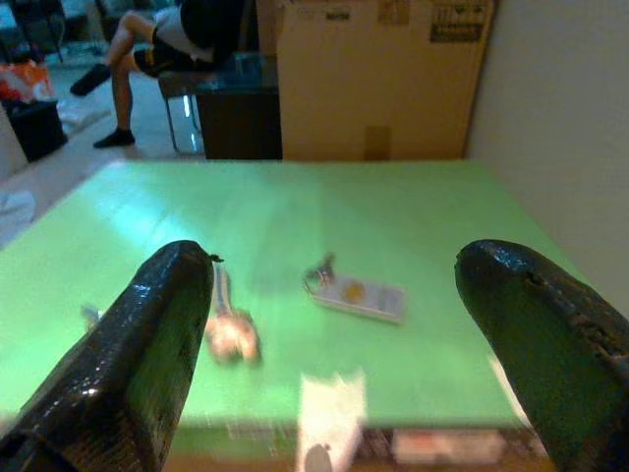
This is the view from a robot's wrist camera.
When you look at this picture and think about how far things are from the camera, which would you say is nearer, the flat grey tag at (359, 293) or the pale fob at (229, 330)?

the pale fob

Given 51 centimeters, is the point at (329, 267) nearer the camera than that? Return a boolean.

true

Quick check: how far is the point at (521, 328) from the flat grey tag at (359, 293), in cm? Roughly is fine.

30 centimeters

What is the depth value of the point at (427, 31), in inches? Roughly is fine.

23 inches

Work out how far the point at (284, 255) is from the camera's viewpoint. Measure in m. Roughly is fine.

0.43 meters

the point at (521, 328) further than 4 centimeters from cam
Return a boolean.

true

